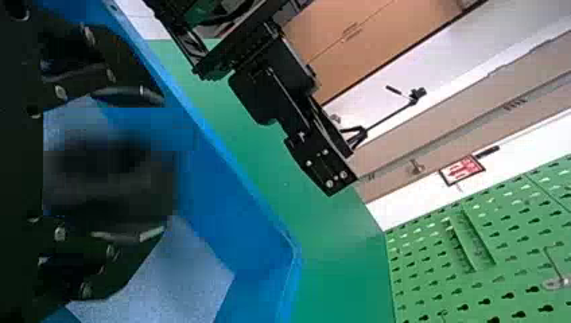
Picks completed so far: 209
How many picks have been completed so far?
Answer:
209 picks
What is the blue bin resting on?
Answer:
The blue bin is on a green surface.
Estimate the distance from the camera to the spot at (221, 195). No need to be exact. Don't use digits.
Answer:
Thirty-two centimetres
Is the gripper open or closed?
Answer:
It's hard to tell; there is a dark, blurry shape between its fingers.
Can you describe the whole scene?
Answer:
A dark gripper at the left edge reaches over a blue bin on a green surface. A black mechanical arm extends in from the top, and a green pegboard panel with rows of holes stands at the right. The view is tilted, with light walls and a brownish cabinet in the background.
